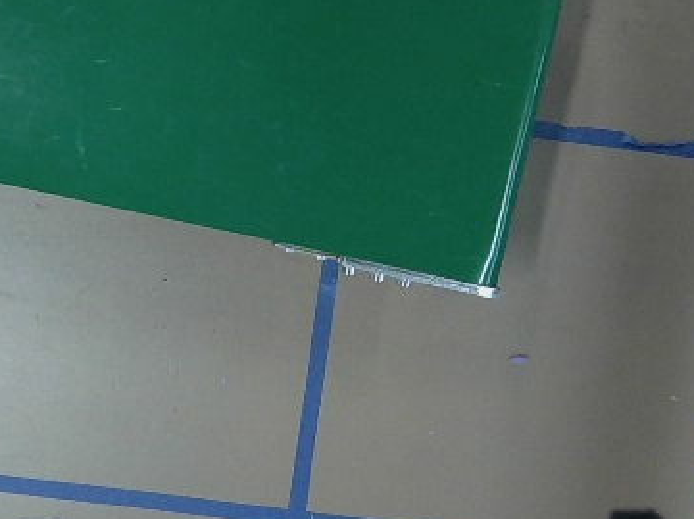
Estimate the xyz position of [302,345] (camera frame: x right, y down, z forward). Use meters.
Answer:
(-0.026, 0.049, 0.513)

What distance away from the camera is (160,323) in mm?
504

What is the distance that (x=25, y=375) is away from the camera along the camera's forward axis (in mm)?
502

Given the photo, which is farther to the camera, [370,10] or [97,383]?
[97,383]

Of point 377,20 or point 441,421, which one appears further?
point 441,421

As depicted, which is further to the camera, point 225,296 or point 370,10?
point 225,296

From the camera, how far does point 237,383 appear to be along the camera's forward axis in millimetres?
512

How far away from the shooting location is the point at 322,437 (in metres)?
0.521

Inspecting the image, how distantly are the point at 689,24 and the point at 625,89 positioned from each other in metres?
0.050

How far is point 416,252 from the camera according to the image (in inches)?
17.20

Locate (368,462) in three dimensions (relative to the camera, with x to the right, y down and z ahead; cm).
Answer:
(1.2, 11.7, 52.5)

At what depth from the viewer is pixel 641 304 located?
1.727ft

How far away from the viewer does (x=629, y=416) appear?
0.535 metres

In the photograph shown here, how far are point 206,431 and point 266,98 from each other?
203 millimetres

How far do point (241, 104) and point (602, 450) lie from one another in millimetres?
293

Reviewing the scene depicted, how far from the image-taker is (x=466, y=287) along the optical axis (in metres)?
0.443

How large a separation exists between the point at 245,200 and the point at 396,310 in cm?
13.0

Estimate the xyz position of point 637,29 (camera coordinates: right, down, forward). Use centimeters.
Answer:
(16.2, -12.9, 50.6)

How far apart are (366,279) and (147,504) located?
0.182m

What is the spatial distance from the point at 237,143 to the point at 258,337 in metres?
0.132

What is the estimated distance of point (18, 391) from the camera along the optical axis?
50.3 cm
